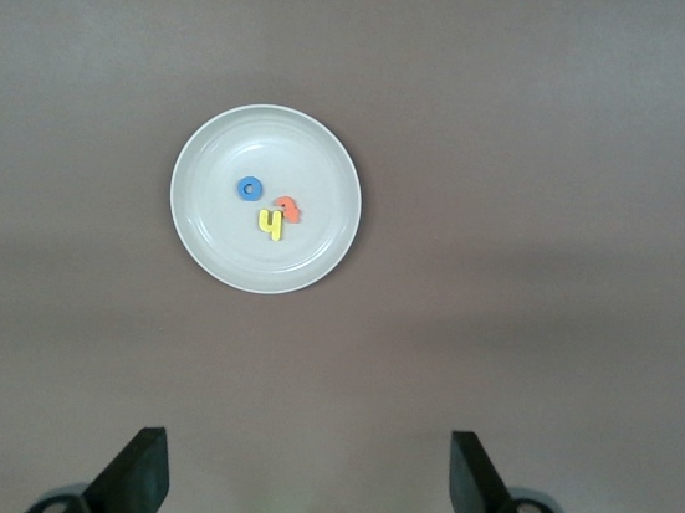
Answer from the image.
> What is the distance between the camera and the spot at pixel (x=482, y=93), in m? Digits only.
0.50
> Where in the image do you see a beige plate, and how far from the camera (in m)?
(x=218, y=246), 0.53 metres
